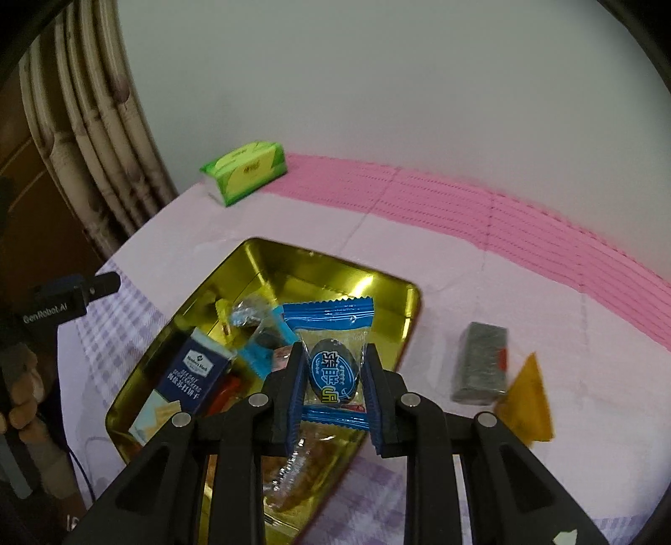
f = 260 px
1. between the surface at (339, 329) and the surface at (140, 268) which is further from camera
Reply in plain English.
I think the surface at (140, 268).
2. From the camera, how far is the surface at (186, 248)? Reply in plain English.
Maybe 12.5 inches.
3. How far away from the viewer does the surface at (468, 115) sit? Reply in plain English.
The depth is 10.1 inches.
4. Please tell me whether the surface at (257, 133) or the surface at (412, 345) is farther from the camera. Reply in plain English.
The surface at (257, 133), I'd say.
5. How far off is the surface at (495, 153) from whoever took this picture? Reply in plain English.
Maybe 10.7 inches.
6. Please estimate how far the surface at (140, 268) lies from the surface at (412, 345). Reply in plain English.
approx 14.9 inches
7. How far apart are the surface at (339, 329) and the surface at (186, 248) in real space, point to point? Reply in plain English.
Estimated: 11.9 inches.
